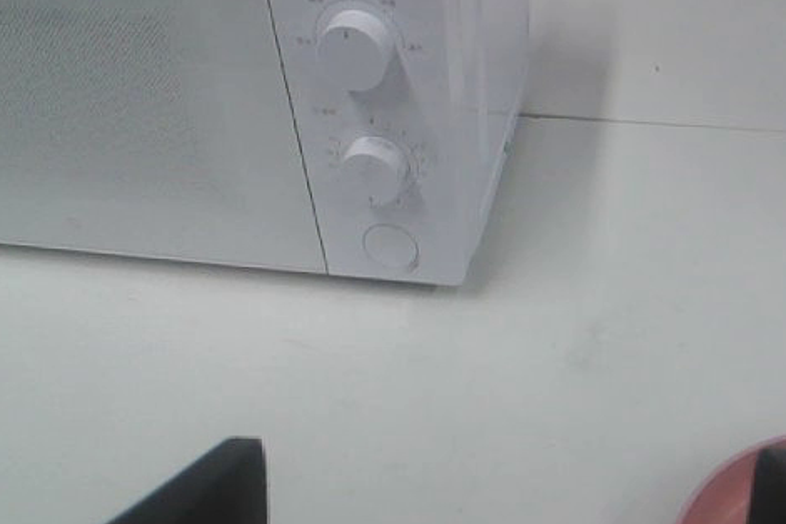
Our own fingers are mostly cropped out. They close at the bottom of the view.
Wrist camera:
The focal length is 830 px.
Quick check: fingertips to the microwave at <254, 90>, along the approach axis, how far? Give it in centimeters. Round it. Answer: 38 centimeters.
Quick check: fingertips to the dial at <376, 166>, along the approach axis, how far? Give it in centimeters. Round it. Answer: 36 centimeters.
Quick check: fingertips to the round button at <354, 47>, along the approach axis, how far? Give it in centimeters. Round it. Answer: 34 centimeters.
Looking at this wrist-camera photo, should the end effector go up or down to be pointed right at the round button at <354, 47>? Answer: Up.
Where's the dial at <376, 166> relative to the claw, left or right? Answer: Left.
